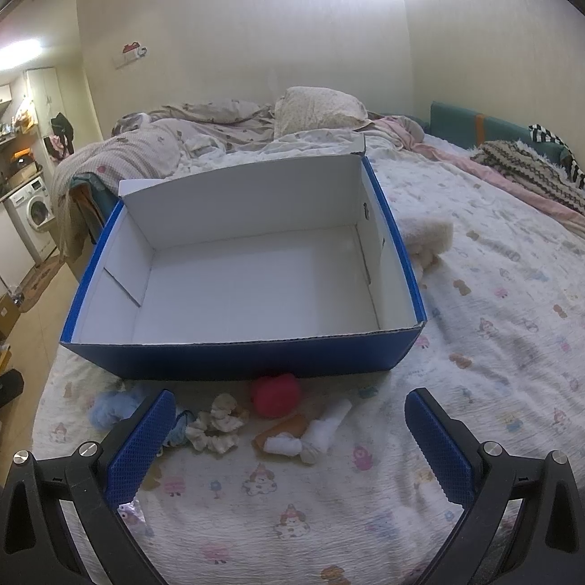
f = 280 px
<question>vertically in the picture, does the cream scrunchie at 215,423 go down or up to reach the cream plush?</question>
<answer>Up</answer>
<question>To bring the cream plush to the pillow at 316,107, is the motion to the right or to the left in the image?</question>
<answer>Left</answer>
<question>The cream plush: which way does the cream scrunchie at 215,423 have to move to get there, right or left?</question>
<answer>Right</answer>
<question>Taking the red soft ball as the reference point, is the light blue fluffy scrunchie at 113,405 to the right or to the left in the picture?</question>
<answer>Left</answer>
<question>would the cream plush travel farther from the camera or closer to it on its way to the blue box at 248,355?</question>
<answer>Closer</answer>
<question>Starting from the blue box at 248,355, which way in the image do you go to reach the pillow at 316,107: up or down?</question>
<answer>Up</answer>
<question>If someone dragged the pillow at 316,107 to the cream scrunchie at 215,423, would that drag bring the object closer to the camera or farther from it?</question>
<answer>Closer</answer>
